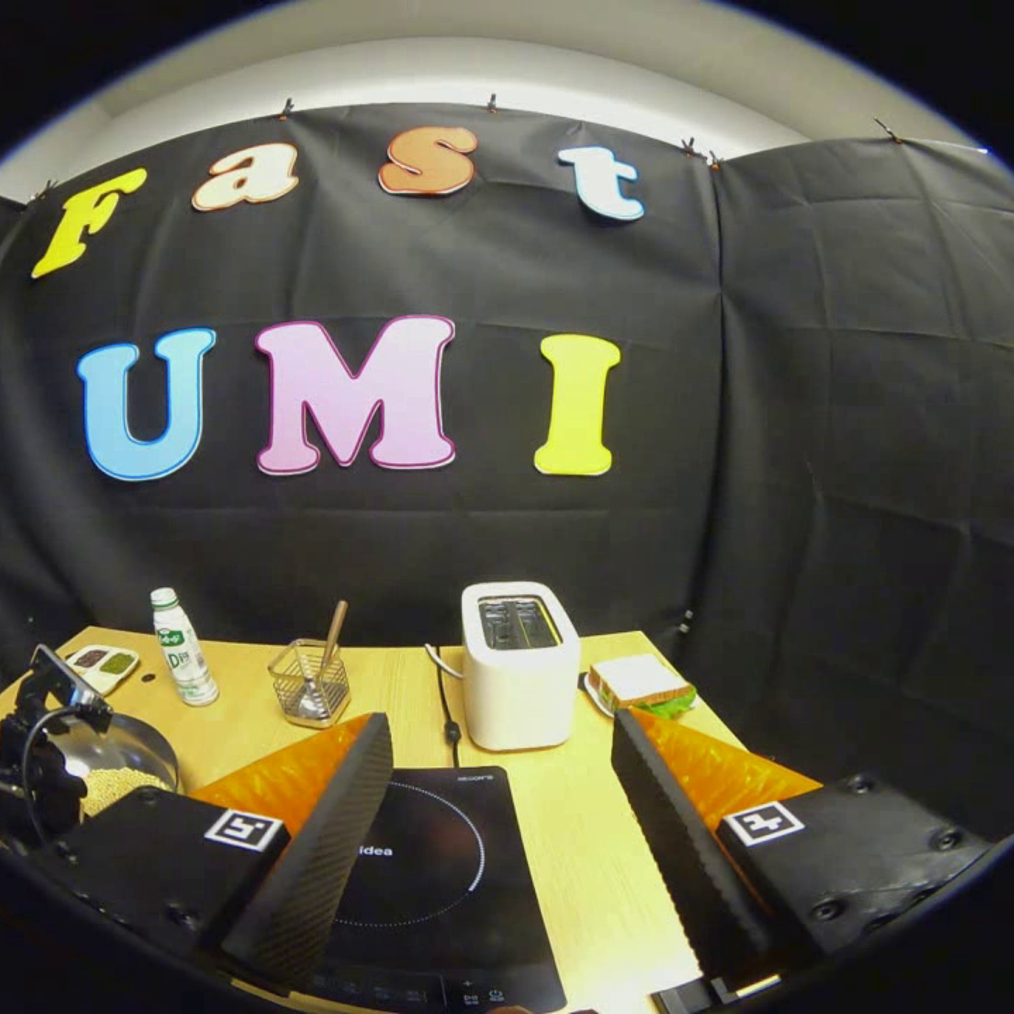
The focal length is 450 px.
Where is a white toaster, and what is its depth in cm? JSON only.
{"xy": [518, 673], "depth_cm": 45.0}
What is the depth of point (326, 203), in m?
0.68
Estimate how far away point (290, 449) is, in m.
0.79
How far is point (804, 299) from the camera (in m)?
0.72
